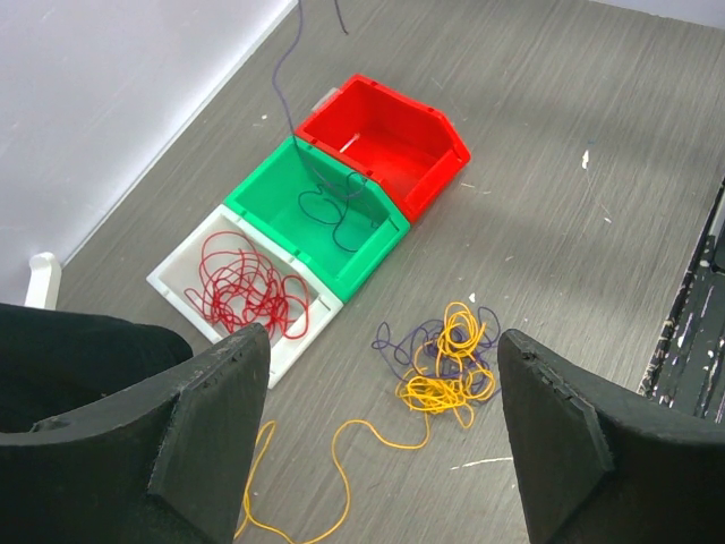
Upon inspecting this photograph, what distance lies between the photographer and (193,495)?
0.094m

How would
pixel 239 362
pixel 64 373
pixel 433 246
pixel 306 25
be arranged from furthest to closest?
pixel 306 25 > pixel 433 246 > pixel 64 373 > pixel 239 362

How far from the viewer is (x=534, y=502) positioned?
109mm

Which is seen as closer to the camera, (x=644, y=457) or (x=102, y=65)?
(x=644, y=457)

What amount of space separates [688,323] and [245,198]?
1.666 feet

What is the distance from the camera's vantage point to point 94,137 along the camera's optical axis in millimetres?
681

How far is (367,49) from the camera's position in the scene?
76.2 centimetres

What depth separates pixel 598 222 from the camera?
557mm

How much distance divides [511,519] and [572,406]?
427 millimetres

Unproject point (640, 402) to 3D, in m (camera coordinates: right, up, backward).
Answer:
(0.050, -0.024, -0.085)

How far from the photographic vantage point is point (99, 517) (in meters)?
0.065

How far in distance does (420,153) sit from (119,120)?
0.424m

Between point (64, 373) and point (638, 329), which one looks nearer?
point (64, 373)

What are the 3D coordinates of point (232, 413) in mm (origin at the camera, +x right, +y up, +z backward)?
(-30, -33, -116)

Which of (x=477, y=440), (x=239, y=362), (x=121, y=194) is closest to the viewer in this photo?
(x=239, y=362)

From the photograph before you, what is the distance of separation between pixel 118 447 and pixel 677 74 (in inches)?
30.50

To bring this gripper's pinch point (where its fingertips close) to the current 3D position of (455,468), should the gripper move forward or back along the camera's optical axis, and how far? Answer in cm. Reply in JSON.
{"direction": "forward", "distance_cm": 32.6}

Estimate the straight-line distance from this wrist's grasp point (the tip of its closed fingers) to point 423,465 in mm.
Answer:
381

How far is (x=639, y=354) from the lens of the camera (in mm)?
485

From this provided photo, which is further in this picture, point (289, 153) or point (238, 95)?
point (238, 95)

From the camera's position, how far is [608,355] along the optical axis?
0.490 m

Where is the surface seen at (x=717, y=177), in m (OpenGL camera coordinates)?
(0.418, 0.112, -0.550)

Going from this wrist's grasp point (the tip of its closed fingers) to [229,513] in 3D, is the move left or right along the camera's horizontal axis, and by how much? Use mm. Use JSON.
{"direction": "left", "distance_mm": 37}

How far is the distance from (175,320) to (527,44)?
2.030 ft

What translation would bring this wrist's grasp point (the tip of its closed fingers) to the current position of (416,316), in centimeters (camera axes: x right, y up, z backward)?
(5.6, -3.2, -40.4)

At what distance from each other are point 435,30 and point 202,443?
2.578 feet

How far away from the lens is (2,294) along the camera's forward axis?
66.3 cm
